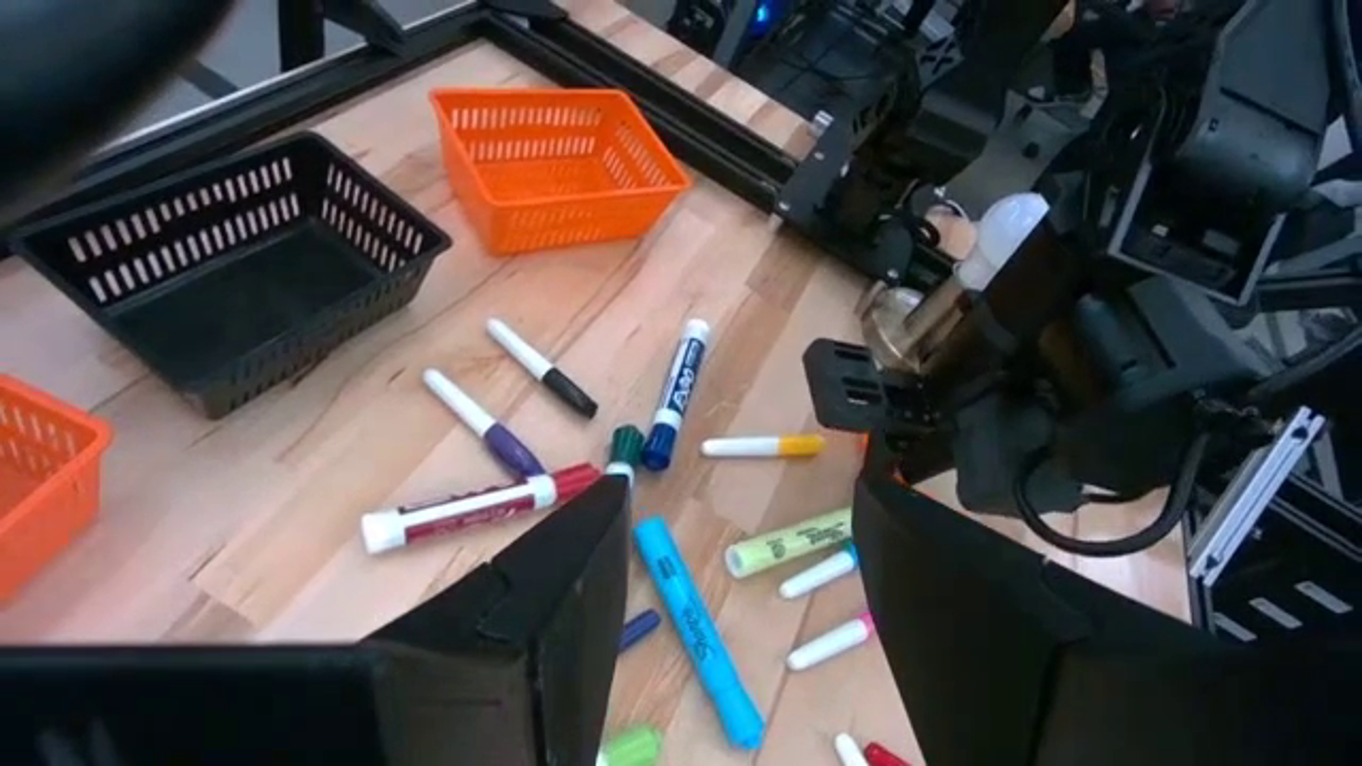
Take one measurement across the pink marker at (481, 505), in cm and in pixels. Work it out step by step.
Real size ≈ 12.0 cm
Opposite edges: (362, 536), (599, 476)
Apparent size = √((599 − 362)² + (536 − 476)²) = 244 px
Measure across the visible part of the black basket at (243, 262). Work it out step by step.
Real size ≈ 11.9 cm
Opposite edges: (191, 171), (302, 369)
Apparent size = √((302 − 191)² + (369 − 171)²) = 227 px
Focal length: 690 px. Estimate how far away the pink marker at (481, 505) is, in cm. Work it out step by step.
Depth = focal length × real size ÷ apparent size = 690 × 12.0 ÷ 244 = 33.9 cm
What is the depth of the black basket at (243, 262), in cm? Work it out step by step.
Depth = focal length × real size ÷ apparent size = 690 × 11.9 ÷ 227 = 36.2 cm
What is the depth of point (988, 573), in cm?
7.2
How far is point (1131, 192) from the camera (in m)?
0.263
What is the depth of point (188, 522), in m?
0.305
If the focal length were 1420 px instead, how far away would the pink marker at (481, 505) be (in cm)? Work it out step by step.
Depth = focal length × real size ÷ apparent size = 1420 × 12.0 ÷ 244 = 69.8 cm
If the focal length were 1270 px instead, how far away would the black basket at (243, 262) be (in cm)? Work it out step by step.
Depth = focal length × real size ÷ apparent size = 1270 × 11.9 ÷ 227 = 66.6 cm
